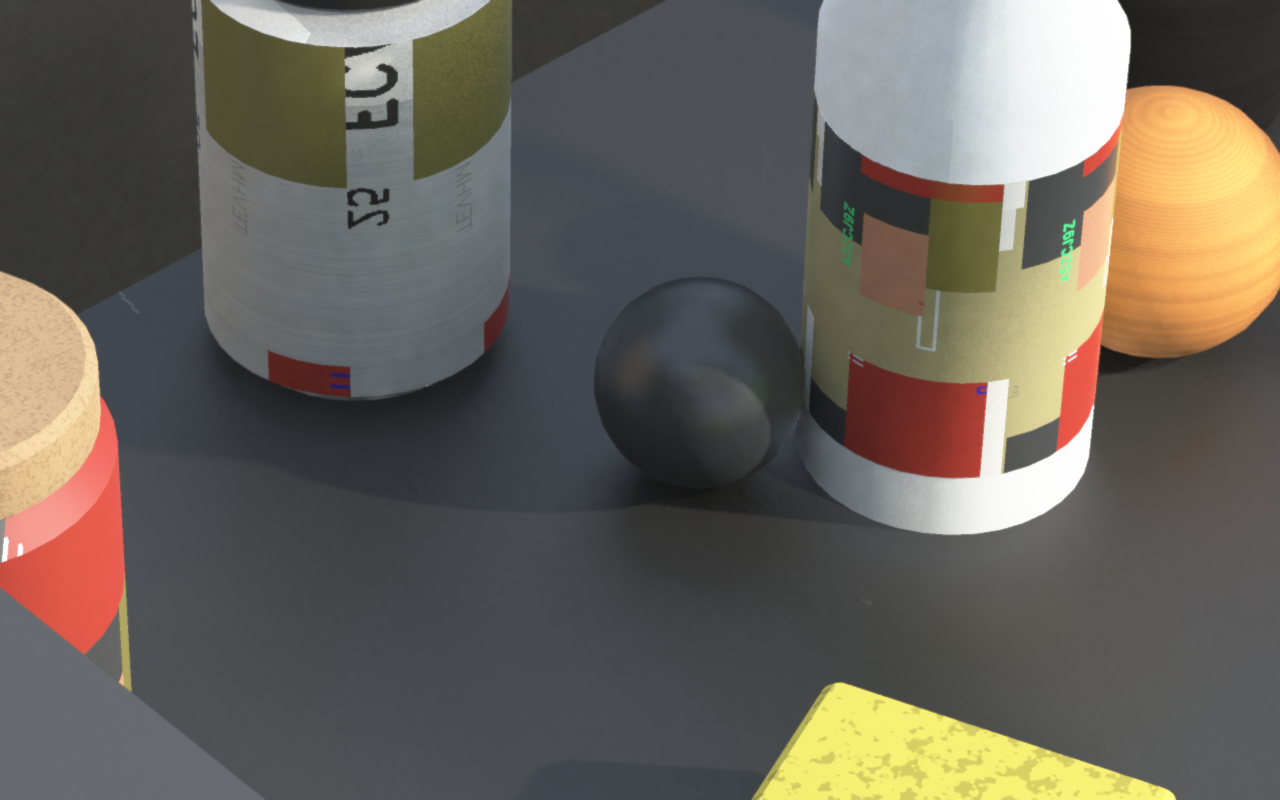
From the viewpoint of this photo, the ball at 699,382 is 102.4 centimeters away.
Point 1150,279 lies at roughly 105.3 centimeters from the camera.
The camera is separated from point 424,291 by 105.1 centimeters.
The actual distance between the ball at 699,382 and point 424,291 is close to 6.4 centimeters.
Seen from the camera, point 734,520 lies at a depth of 104.5 centimeters.
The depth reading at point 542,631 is 101.9 centimeters.
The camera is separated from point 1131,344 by 106.8 centimeters.
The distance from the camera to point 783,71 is 116.4 centimeters.
